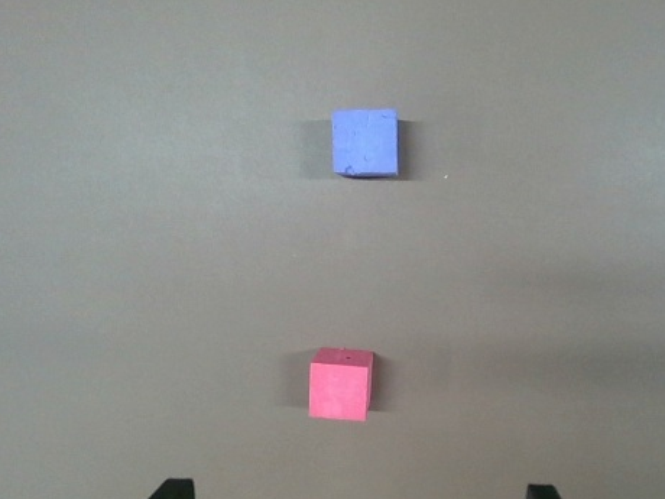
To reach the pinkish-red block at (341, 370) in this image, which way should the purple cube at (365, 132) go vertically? Down
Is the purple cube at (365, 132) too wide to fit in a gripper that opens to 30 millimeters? Yes
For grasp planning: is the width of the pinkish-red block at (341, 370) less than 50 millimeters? No
